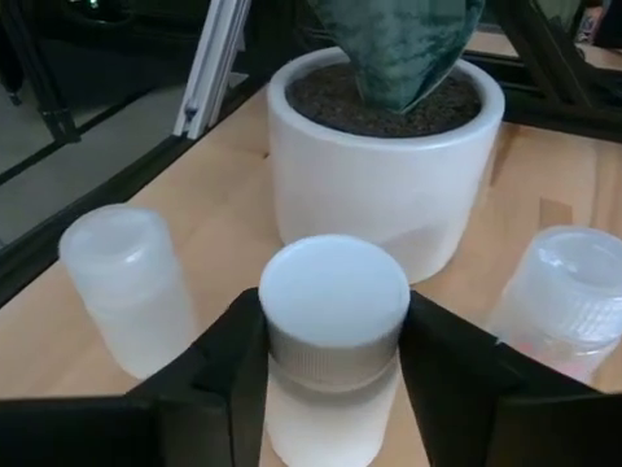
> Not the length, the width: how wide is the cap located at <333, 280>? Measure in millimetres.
Approximately 30 mm.
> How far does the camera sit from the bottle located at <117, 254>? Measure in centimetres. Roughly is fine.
Approximately 12 cm.
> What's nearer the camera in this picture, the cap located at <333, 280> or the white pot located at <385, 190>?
The cap.
